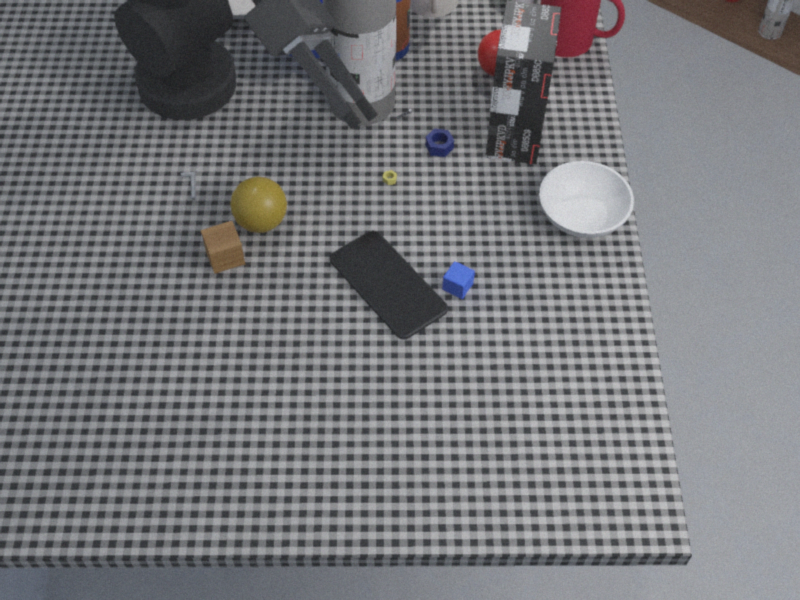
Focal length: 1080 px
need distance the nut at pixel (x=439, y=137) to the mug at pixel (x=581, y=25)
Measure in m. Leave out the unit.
0.25
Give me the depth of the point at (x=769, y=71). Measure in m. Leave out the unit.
2.44
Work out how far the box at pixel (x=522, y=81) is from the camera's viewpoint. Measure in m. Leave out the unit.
1.26
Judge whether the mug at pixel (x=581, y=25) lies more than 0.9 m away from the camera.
Yes
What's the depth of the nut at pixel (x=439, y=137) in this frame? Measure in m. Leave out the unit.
1.39
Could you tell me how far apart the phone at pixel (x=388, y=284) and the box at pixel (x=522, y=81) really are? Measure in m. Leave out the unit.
0.28
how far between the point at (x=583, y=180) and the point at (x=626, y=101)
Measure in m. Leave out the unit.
1.11
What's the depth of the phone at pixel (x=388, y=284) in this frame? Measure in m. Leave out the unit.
1.26
